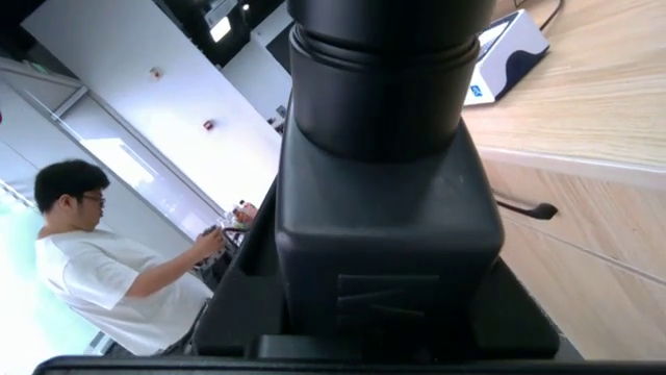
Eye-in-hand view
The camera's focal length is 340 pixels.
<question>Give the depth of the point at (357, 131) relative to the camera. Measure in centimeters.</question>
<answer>About 6.3 centimeters</answer>
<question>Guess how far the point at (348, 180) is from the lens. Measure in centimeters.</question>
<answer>About 6.5 centimeters</answer>
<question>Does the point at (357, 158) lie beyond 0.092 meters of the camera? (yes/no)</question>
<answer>No</answer>
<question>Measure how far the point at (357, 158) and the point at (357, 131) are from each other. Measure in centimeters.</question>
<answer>About 0.6 centimeters</answer>
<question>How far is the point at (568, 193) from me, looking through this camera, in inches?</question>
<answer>About 11.7 inches</answer>
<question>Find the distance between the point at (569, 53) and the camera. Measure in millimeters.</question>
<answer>About 399 millimeters</answer>
